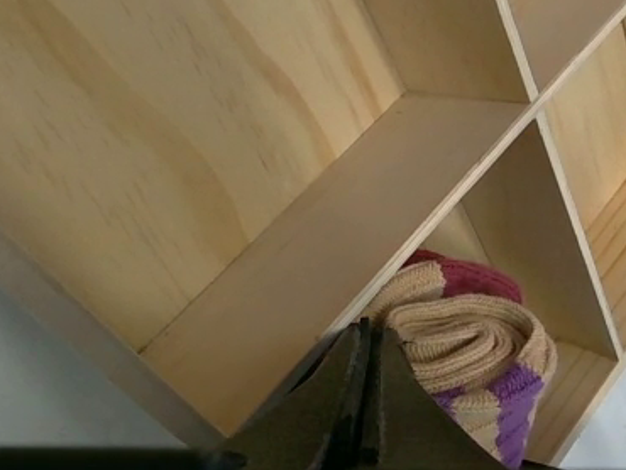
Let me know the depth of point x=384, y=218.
6.1 inches
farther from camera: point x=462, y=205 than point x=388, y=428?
yes
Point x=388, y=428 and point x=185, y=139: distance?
3.8 inches
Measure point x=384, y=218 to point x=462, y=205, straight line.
2.5 inches
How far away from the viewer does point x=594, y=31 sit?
6.7 inches
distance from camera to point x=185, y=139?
6.3 inches
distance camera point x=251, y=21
6.4 inches
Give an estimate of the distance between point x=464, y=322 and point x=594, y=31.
3.4 inches
